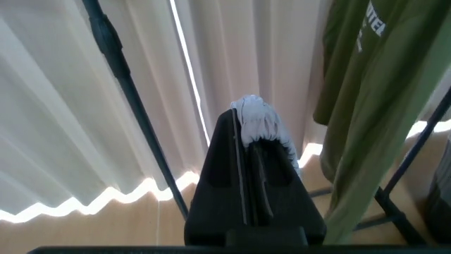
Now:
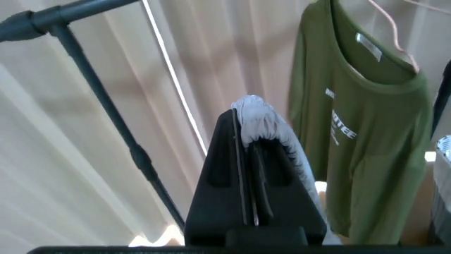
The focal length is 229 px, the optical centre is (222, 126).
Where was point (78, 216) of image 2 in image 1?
[36, 157]
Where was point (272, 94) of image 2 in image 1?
[285, 11]
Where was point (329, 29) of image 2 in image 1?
out of view
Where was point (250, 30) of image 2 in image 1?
out of view
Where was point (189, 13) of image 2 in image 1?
out of view
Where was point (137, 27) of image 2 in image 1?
out of view
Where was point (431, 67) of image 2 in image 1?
out of view
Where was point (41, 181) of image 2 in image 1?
out of view
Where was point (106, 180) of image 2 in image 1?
[70, 109]
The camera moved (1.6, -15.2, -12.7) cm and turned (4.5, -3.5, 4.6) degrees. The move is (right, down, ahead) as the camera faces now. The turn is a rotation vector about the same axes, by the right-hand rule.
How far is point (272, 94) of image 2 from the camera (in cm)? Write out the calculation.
In image 1: (285, 11)
Lens distortion: small
With the camera's turn undone = (285, 11) rotated by (-4.5, 3.5, -4.6) degrees = (289, 26)
Disparity in y = 26 - 94 = -68 px
Pixels from centre = 26 - 126 = -100 px
Depth = (focal length × move down - pixels from centre × move ahead) / disparity = (229 × (-15.2) - (-100) × (-12.7)) / (-68) = (-3480.8 - 1270) / (-68) = -4750.8 / (-68) = 69.9 cm
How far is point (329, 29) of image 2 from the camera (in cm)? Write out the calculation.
In image 1: out of view, so can't triangulate
Depth by eye ≈ 39.1 cm
